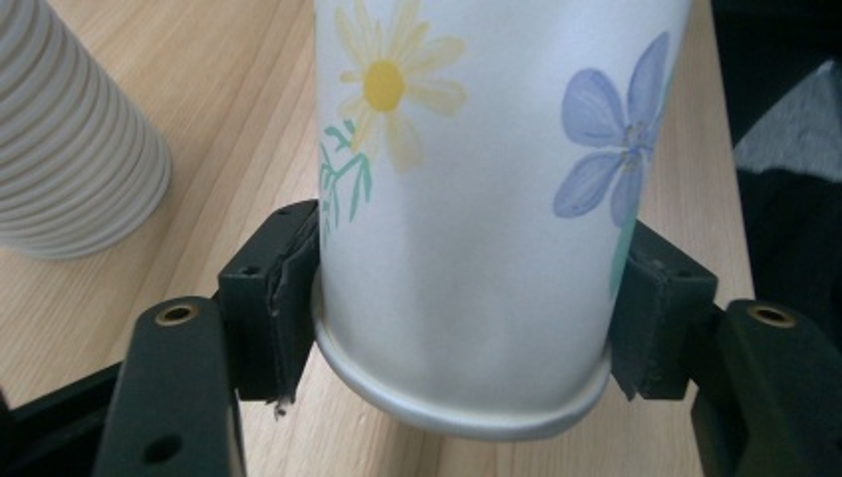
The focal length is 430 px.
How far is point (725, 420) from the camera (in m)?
0.063
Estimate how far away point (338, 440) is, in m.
0.141
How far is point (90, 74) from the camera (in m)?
0.145
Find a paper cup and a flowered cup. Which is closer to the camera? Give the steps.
Paper cup: at (82, 148), depth ≈ 14.3 cm
Flowered cup: at (493, 98), depth ≈ 4.8 cm
Depths: 4.8 < 14.3
Closer: flowered cup
